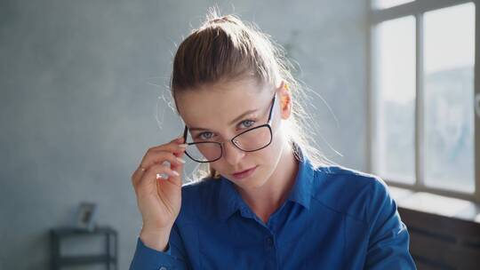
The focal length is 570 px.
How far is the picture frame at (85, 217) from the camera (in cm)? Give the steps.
Endpoints: (87, 201), (83, 228)
Real span ≈ 21.8 cm
Span in the image = √((87 − 83)² + (228 − 201)²) = 27 px
Depth = focal length × real span / span in the image = 570 × 21.8 / 27 = 460.2 cm
